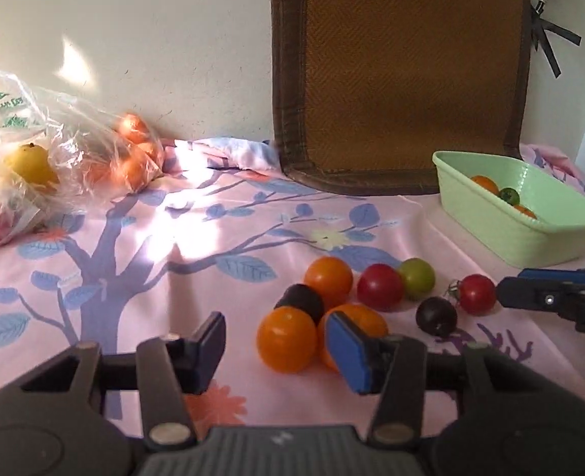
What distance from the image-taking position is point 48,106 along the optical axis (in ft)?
0.834

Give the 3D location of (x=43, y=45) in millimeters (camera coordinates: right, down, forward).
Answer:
(-261, -202, 296)

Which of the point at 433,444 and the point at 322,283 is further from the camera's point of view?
the point at 322,283

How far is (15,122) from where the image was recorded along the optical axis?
0.265 meters

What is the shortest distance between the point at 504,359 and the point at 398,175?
35.3cm

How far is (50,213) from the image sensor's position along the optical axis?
26.4 centimetres

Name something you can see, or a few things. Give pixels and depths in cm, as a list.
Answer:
- printed cloth (151, 239): 25.8 cm

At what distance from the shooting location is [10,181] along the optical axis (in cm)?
24.1

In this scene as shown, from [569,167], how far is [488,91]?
0.800 feet

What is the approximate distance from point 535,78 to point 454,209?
1.133 feet

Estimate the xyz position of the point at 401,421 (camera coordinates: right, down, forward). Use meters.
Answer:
(0.021, 0.035, 0.064)

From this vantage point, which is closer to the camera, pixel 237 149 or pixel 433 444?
pixel 433 444

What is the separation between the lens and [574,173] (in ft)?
1.723

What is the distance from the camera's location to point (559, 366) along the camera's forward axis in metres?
0.191

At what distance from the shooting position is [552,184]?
1.209 ft

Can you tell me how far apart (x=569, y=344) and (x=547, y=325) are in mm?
23

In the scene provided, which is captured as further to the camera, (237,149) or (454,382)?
(237,149)

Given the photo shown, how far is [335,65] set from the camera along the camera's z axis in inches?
15.24
